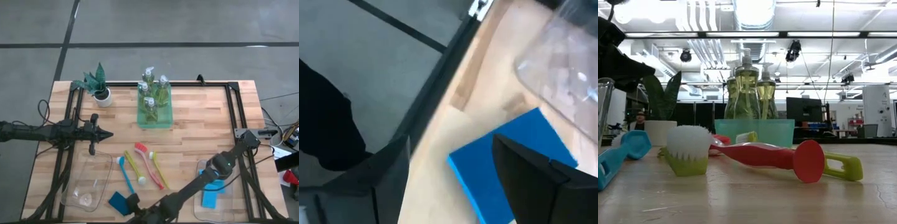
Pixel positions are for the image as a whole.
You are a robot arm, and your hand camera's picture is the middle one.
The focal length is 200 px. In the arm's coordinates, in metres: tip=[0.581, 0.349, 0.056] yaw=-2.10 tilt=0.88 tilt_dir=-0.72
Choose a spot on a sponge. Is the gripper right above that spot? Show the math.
Sponge: at (482, 168)
Where the gripper would land: (434, 169)
Offset right in the image ≈ 0.036 m
Offset up in the image ≈ 0.001 m
Image right, in the arm's axes = (cos(yaw), sin(yaw)) = (cos(-2.10), sin(-2.10)) = (-0.505, -0.863)
Image up, in the arm's axes = (-sin(yaw), cos(yaw)) = (0.863, -0.505)
Move = offset right * image right + offset up * image up = 0.036 * (-0.505, -0.863) + 0.001 * (0.863, -0.505) = (-0.017, -0.032) m
New position = tip + move = (0.581, 0.349) + (-0.017, -0.032) = (0.564, 0.317) m
Length of the move = sqrt((-0.017)^2 + (-0.032)^2) = 0.036 m
Lined up (within 0.02 m)? 0.036 >= 0.02, so no
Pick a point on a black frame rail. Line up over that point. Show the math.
Black frame rail: at (424, 112)
Where the gripper would land: (434, 169)
Offset right in the image ≈ -0.010 m
Offset up in the image ≈ 0.049 m
Image right, in the arm's axes = (cos(yaw), sin(yaw)) = (cos(-2.10), sin(-2.10)) = (-0.505, -0.863)
Image up, in the arm's axes = (-sin(yaw), cos(yaw)) = (0.863, -0.505)
Move = offset right * image right + offset up * image up = -0.010 * (-0.505, -0.863) + 0.049 * (0.863, -0.505) = (0.047, -0.016) m
New position = tip + move = (0.581, 0.349) + (0.047, -0.016) = (0.628, 0.333) m
Length of the move = sqrt(0.047^2 + (-0.016)^2) = 0.050 m
Lined up already (within 0.02 m)? 0.050 >= 0.02, so no
